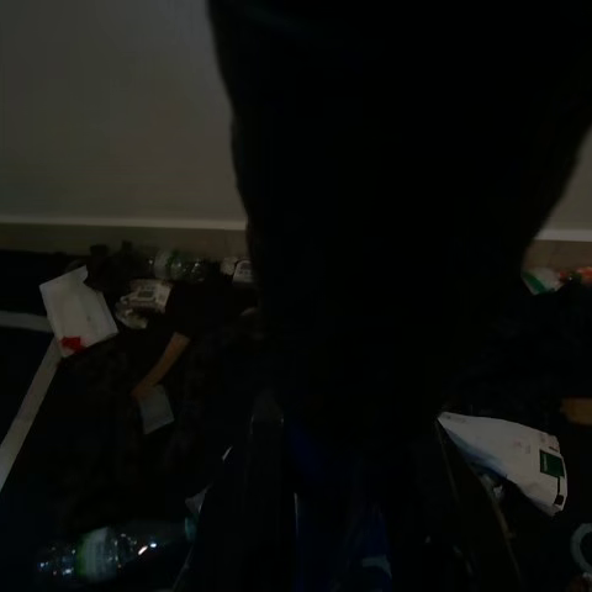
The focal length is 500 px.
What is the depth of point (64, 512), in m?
0.661
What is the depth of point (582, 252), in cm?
80.1
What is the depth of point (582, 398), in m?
0.714
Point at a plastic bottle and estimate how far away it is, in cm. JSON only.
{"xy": [104, 554], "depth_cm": 61.7}
